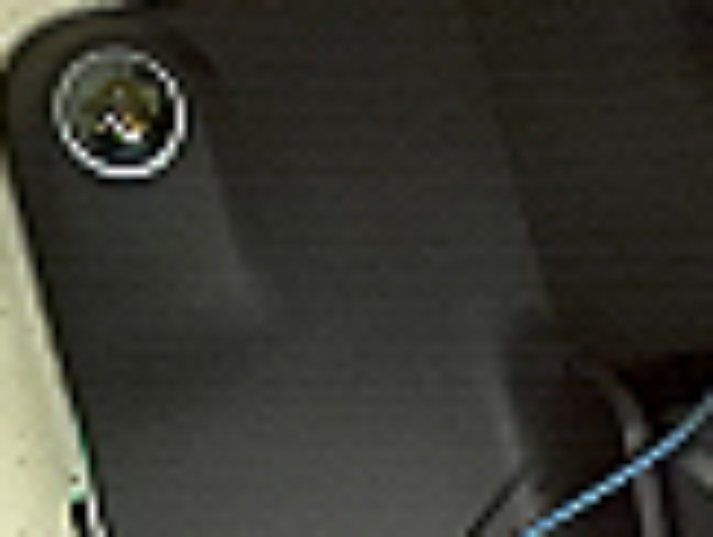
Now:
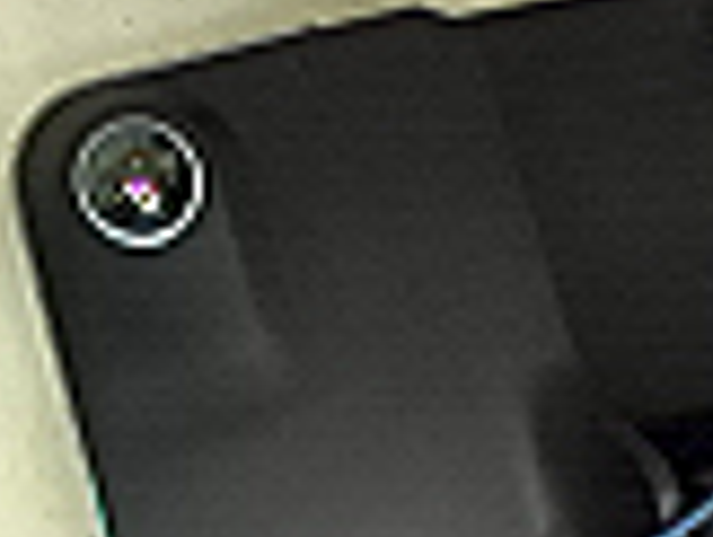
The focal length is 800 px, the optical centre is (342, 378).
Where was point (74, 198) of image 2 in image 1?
[56, 126]
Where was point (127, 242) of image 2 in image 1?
[107, 171]
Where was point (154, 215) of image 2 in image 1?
[136, 146]
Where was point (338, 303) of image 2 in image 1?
[318, 240]
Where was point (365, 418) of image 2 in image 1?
[343, 353]
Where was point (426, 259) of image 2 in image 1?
[405, 199]
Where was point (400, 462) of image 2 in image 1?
[377, 397]
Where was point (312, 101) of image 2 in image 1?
[294, 39]
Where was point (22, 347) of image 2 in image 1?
out of view
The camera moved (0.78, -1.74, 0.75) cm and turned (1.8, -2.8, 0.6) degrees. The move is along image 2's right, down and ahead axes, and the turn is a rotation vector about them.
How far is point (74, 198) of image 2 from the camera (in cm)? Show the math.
Match in image 1: (56, 126)
Lens distortion: small
Without the rotation = (56, 126) rotated by (-1.8, 2.8, -0.6) degrees = (99, 160)
Parallax in y = 160 - 198 = -38 px
Pixels from centre = 160 - 378 = -218 px
Depth = (focal length * move down - pixels from centre * move ahead) / parallax = (800 * (-1.74) - (-218) * 0.75) / (-38) = (-1392 - (-163.5)) / (-38) = -1228.5 / (-38) = 32.3 cm
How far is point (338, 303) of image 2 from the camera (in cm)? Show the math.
Match in image 1: (318, 240)
Lens distortion: small
Without the rotation = (318, 240) rotated by (-1.8, 2.8, -0.6) degrees = (356, 266)
Parallax in y = 266 - 303 = -37 px
Pixels from centre = 266 - 378 = -112 px
Depth = (focal length * move down - pixels from centre * move ahead) / parallax = (800 * (-1.74) - (-112) * 0.75) / (-37) = (-1392 - (-84)) / (-37) = -1308 / (-37) = 35.4 cm
